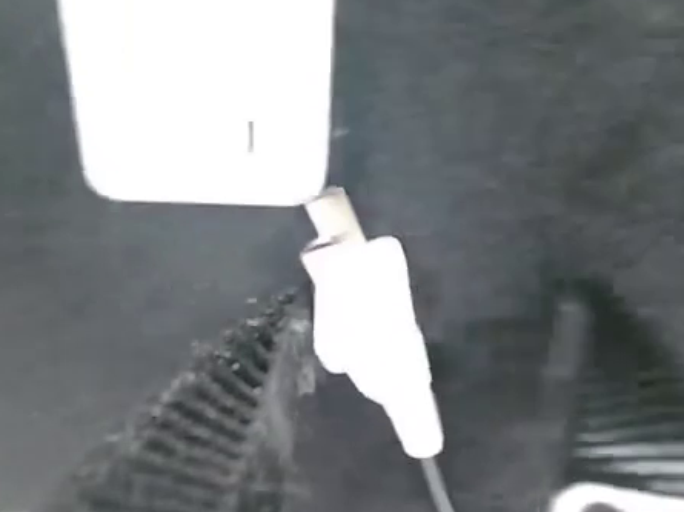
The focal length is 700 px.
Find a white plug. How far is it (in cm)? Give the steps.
Position in the image: (363, 320)
Edges: (314, 337), (416, 315)
Size in the image = √((416 − 314)² + (337 − 315)²) = 104 px
True size ≈ 1.8 cm
Distance from the camera = focal length × true size ÷ size in the image = 700 × 1.8 ÷ 104 = 12.1 cm
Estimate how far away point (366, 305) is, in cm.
11.1
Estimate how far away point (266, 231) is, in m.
0.114
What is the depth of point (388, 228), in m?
0.115
